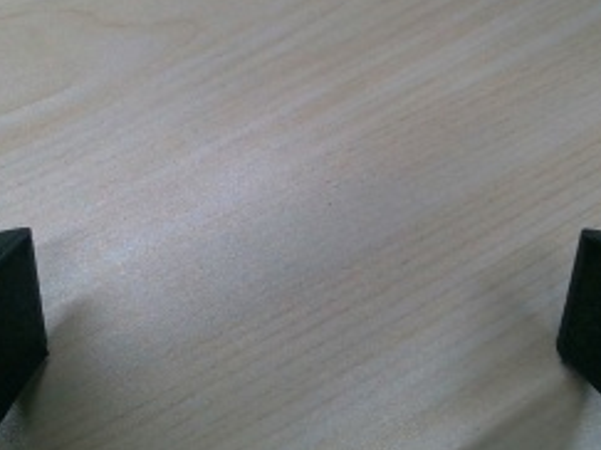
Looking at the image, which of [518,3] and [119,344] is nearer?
[119,344]

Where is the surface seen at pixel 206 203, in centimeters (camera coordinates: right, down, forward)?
(-2.3, -0.5, 12.9)

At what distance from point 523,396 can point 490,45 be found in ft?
0.328

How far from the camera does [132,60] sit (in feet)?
0.486

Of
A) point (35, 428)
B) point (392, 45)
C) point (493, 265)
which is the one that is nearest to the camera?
point (35, 428)

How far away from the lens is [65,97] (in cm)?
14.0

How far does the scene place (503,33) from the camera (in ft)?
0.538

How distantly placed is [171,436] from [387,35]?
123 millimetres

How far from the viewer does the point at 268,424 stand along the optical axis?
10.7 centimetres

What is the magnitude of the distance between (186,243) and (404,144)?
0.202 feet

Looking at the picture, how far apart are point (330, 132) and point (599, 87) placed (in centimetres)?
7.8

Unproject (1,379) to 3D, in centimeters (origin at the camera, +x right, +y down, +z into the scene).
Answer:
(-4.6, 2.4, 7.9)

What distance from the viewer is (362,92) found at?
0.149 metres

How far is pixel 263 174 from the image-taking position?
5.27 inches

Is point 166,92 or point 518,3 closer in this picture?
point 166,92

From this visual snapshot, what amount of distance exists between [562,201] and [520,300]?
3.0cm

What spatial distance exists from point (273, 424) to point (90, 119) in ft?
0.293

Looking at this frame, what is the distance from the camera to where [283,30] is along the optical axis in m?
0.158

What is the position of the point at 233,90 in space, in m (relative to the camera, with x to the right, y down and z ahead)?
(-0.018, -0.037, 0.146)

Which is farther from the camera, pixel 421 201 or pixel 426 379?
pixel 421 201

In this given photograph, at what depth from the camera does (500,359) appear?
0.117 meters

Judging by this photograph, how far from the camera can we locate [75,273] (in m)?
0.118

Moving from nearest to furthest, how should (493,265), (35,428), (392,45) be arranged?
(35,428) < (493,265) < (392,45)
